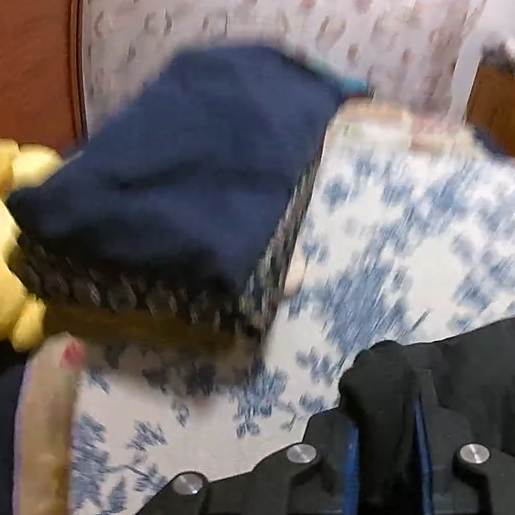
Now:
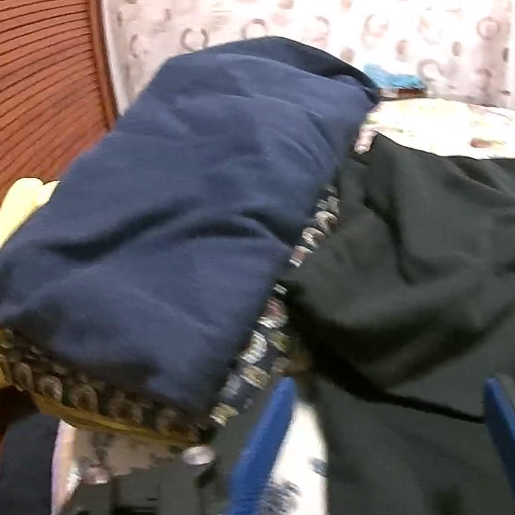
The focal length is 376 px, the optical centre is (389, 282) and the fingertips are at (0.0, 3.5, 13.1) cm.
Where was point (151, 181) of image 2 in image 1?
[180, 139]
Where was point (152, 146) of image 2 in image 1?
[174, 114]
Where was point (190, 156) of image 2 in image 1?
[209, 124]
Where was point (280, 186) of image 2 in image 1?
[283, 155]
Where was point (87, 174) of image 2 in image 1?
[122, 127]
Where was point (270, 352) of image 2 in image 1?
[272, 268]
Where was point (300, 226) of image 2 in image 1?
[293, 188]
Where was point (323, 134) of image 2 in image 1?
[309, 122]
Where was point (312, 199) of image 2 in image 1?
[300, 170]
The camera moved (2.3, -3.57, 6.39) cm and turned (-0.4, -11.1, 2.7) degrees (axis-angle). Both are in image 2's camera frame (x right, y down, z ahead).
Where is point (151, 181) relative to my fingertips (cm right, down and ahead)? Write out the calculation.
Match in image 1: (180, 139)
Lens distortion: large, but it has little effect on this depth
Corrected for the turn = (180, 139) rotated by (0.4, 11.1, -2.7) degrees = (261, 156)
Disparity in x = 261 - 151 = 110 px
Pixels from centre = 261 - 389 = -128 px
Depth = (focal length · move right - pixels from centre · move ahead) / disparity = (376 · 2.3 - (-128) · 6.39) / 110 = (864.8 - (-817.92)) / 110 = 1682.72 / 110 = 15.3 cm
Right of the camera ≈ -11.7 cm
Down from the camera ≈ -5.0 cm
From the fingertips = (right, down, depth) - fingertips = (-11.7, -5.0, 15.3) - (0.0, 3.5, 13.1) = (-11.7, -8.5, 2.2) cm
Would closing now pinch that exact spot? no
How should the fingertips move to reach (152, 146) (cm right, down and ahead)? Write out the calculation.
Match in image 1: (174, 114)
Lens distortion: large, but it has little effect on this depth
Corrected for the turn = (174, 114) rotated by (0.4, 11.1, -2.7) degrees = (255, 133)
Disparity in x = 255 - 152 = 103 px
Pixels from centre = 255 - 389 = -134 px
Depth = (focal length · move right - pixels from centre · move ahead) / disparity = (376 · 2.3 - (-134) · 6.39) / 103 = (864.8 - (-856.26)) / 103 = 1721.06 / 103 = 16.7 cm
Right of the camera ≈ -13.0 cm
Down from the camera ≈ -7.5 cm
From the fingertips = (right, down, depth) - fingertips = (-13.0, -7.5, 16.7) - (0.0, 3.5, 13.1) = (-13.0, -11.0, 3.6) cm
Would closing now pinch that exact spot? no
